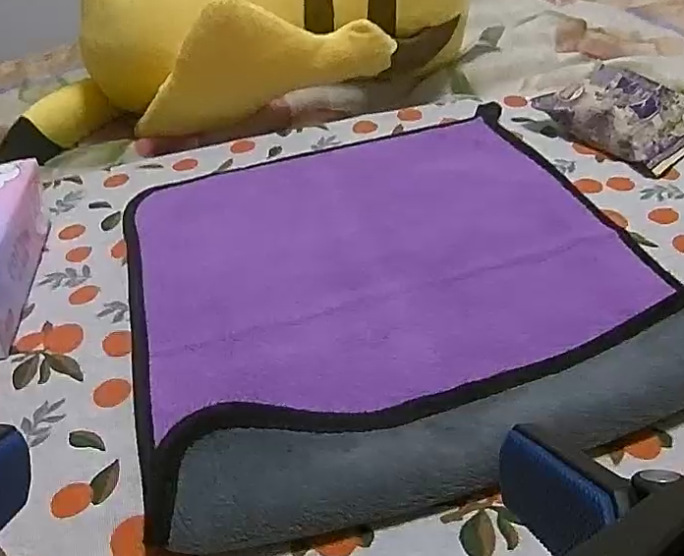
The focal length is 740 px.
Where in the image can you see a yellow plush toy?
[264, 3]

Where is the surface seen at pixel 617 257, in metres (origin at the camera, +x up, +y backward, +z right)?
(0.011, -0.405, 0.161)

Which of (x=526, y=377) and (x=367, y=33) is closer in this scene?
(x=526, y=377)

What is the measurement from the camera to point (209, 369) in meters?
0.36

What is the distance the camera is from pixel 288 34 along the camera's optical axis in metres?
0.57

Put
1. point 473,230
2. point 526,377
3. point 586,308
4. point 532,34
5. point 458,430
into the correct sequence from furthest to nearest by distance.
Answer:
point 532,34 > point 473,230 > point 586,308 > point 526,377 > point 458,430

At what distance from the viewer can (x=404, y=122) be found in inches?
23.20

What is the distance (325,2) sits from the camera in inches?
24.78

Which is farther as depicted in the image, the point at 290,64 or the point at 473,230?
the point at 290,64

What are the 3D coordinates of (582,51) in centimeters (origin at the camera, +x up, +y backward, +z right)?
(24.3, -74.0, 26.5)

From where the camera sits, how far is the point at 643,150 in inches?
19.21

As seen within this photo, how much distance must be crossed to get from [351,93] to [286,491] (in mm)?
493

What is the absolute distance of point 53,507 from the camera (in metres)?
0.29

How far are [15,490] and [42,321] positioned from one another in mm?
305

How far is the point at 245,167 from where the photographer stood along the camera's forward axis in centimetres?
54.4

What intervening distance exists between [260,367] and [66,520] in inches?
4.73

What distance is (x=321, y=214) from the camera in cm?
47.5

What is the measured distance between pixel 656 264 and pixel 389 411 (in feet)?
0.64

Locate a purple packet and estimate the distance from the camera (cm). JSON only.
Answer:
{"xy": [625, 102], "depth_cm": 51.5}

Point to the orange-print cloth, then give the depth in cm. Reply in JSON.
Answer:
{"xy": [85, 468], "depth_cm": 31.2}
